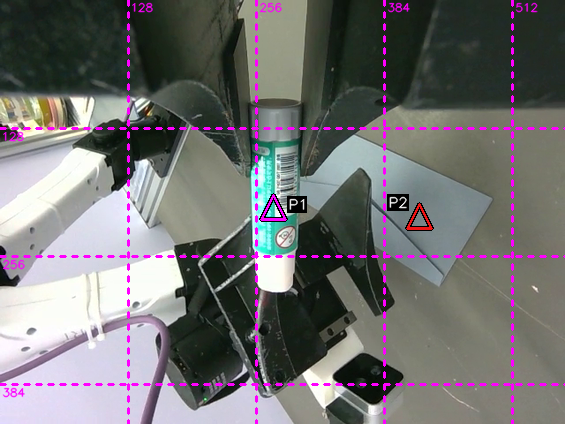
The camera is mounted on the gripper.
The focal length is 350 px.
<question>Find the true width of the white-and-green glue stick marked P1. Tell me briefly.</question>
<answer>1.9 cm</answer>
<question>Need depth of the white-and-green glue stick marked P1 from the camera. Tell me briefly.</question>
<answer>Roughly 13.2 cm from the viewpoint.</answer>
